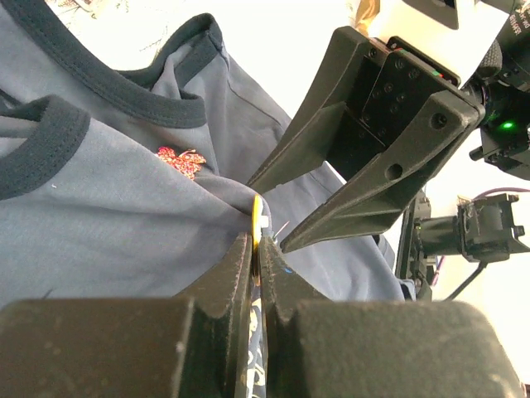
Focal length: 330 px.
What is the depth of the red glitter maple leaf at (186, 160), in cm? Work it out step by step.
True size ~ 2.4 cm
Endpoints: (166, 146), (200, 170)
Apparent size = sqrt((200 - 166)**2 + (170 - 146)**2) = 42 px
Depth = focal length * true size / apparent size = 330 * 2.4 / 42 = 18.9 cm
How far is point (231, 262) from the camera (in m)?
0.11
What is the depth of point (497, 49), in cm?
19.3
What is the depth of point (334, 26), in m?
0.45
